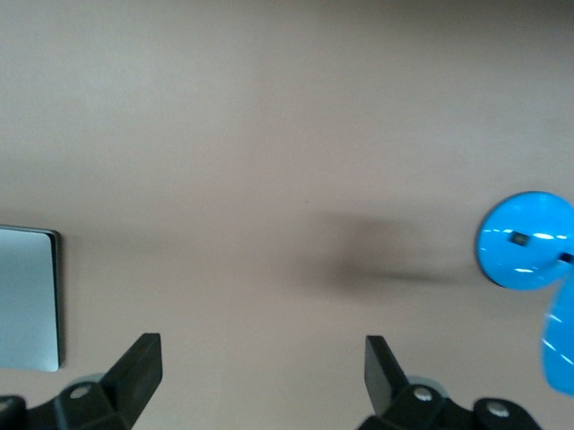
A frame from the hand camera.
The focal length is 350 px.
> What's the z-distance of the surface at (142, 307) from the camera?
Roughly 48.6 centimeters from the viewpoint.
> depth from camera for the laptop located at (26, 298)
Its depth is about 47.1 centimeters.
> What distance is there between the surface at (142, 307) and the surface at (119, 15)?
About 37.4 centimeters, straight-line.
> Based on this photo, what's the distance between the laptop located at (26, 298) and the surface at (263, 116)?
Just about 40.7 centimeters.
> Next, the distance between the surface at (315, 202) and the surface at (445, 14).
Somewhere around 27.4 centimeters.
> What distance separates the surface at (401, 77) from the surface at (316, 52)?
Around 10.9 centimeters.
